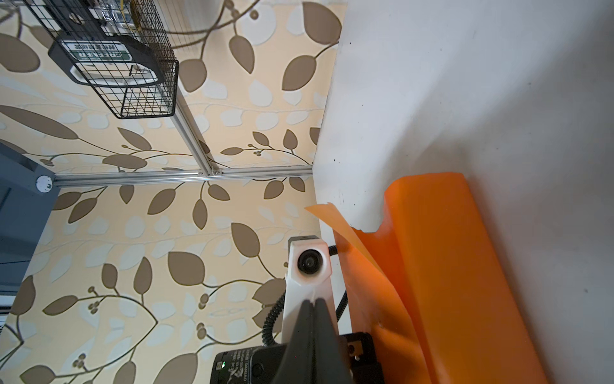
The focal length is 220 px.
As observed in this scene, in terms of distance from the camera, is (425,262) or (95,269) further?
(95,269)

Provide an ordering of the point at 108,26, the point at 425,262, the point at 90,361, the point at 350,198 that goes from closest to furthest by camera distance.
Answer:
the point at 425,262
the point at 108,26
the point at 350,198
the point at 90,361

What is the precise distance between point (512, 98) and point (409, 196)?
8.1cm

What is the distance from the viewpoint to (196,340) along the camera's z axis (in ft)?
2.17

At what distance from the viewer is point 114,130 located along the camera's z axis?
0.64 metres

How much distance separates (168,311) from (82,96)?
1.998ft

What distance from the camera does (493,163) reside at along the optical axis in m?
0.14

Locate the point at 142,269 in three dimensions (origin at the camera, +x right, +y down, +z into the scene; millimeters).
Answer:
(-578, 259, 718)

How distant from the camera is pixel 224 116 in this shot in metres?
0.64

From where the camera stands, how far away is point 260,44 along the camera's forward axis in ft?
1.56

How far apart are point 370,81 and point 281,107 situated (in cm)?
37.3

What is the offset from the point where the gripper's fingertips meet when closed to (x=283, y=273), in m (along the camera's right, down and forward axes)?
(-0.109, 0.240, 0.678)

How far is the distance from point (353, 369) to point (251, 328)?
636 mm

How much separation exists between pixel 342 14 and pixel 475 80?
397 mm

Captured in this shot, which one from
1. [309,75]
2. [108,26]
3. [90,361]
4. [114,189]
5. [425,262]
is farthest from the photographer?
[114,189]

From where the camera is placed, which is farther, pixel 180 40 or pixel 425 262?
pixel 180 40

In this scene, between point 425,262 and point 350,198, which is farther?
point 350,198

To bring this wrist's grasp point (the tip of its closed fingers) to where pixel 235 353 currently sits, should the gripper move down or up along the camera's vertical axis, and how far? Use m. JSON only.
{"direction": "down", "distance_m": 0.111}

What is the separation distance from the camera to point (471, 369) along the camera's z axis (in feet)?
0.36

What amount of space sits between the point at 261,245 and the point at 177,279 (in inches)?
11.30

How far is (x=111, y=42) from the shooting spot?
11.90 inches

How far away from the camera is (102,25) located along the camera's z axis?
0.29m

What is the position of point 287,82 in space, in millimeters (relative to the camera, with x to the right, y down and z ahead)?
(-71, -258, 567)

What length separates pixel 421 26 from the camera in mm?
205

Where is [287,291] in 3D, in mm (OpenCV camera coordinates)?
(-23, 82, 182)

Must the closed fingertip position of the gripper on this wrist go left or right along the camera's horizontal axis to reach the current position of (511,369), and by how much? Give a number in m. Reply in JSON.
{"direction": "right", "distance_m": 0.103}

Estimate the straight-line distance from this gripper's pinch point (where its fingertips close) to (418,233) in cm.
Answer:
8.4
